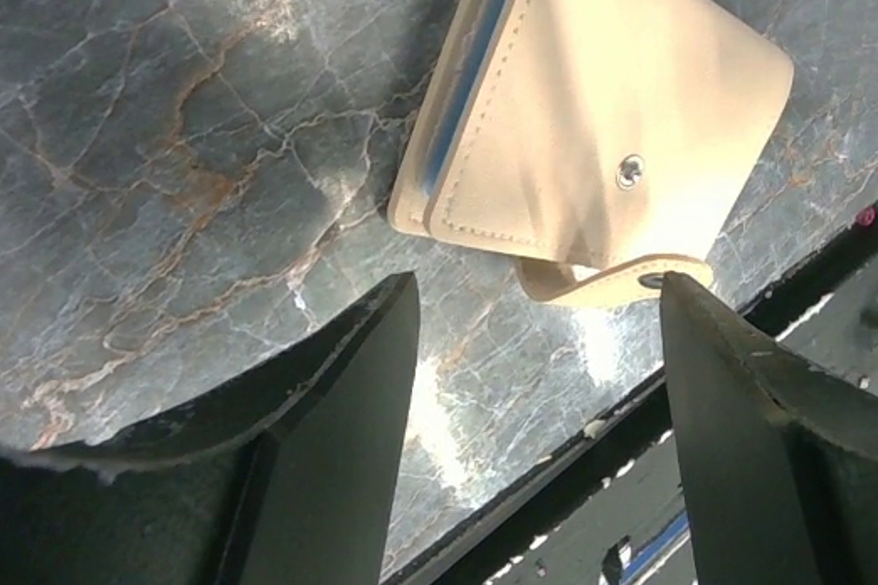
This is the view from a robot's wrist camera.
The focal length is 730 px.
Aligning the TCP with the card holder at pixel (602, 103) requires a shift to the right.
Along where the gripper points, the separation between its tips and the card holder at pixel (602, 103) is 4.1 centimeters.
